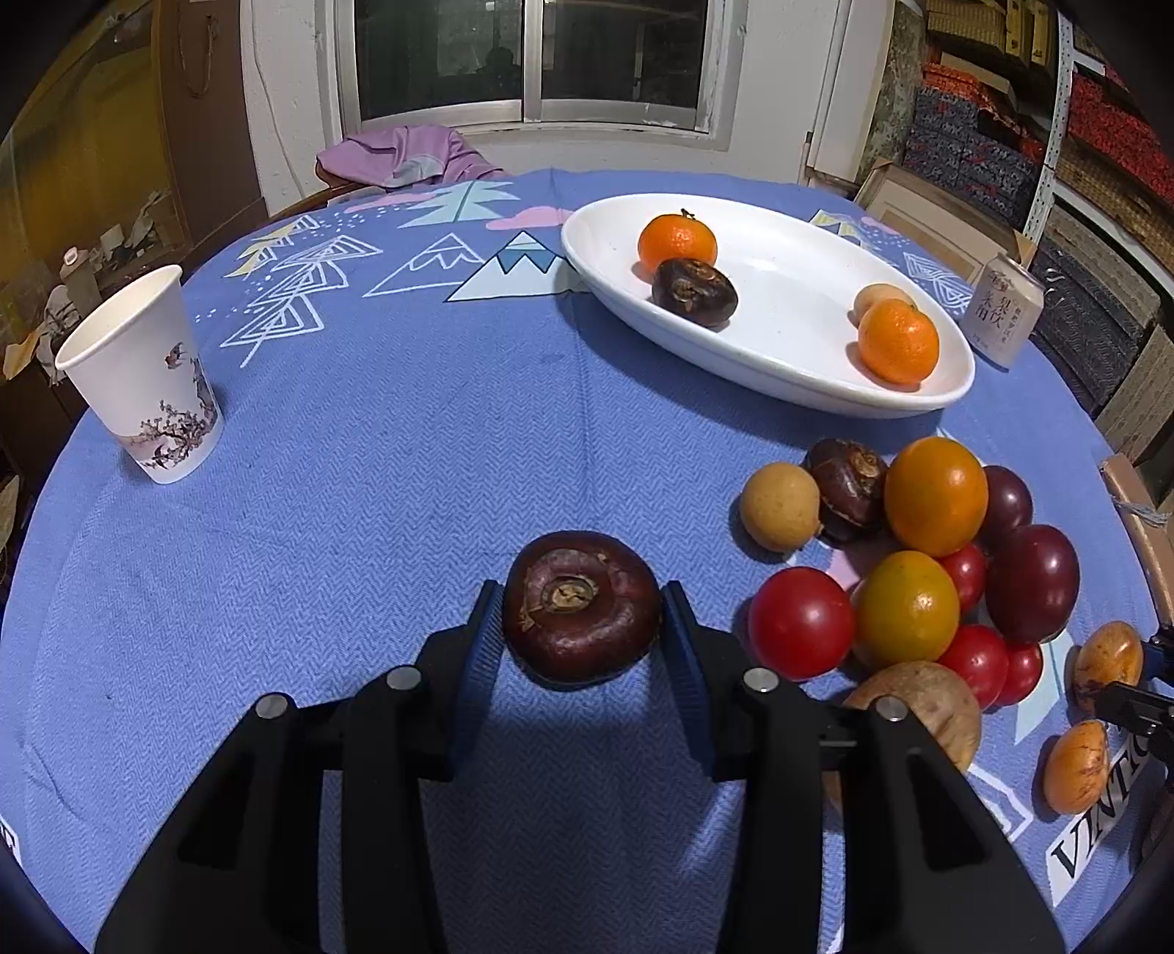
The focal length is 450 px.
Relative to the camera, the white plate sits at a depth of 21.3 cm.
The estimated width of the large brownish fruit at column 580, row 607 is 4.0 cm.
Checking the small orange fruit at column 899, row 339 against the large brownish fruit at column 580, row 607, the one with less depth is the large brownish fruit.
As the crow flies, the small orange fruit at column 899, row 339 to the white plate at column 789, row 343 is 6.1 cm.
